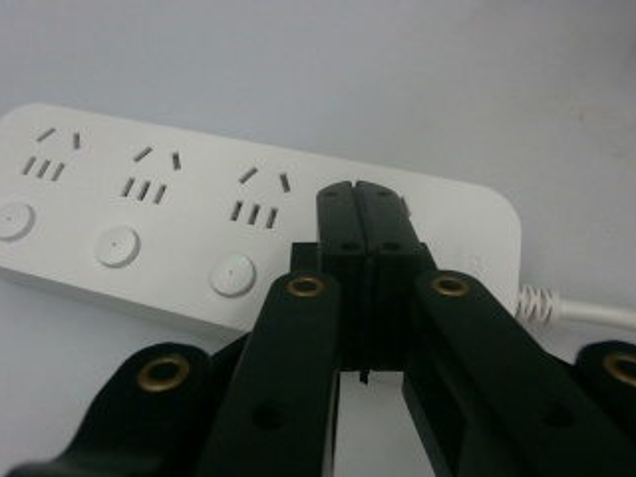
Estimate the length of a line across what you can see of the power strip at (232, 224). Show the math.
Physical size ≈ 7.0 cm
Endpoints: (212, 332), (248, 141)
Apparent size = sqrt((248 - 212)^2 + (332 - 141)^2) = 194 px
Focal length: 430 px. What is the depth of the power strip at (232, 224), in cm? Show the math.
Distance from the camera = focal length * physical size / apparent size = 430 * 7.0 / 194 = 15.5 cm
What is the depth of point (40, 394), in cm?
15.8
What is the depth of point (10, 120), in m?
0.171
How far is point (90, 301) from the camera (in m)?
0.162
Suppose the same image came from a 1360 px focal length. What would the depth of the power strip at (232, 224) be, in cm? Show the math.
Distance from the camera = focal length * physical size / apparent size = 1360 * 7.0 / 194 = 49.1 cm
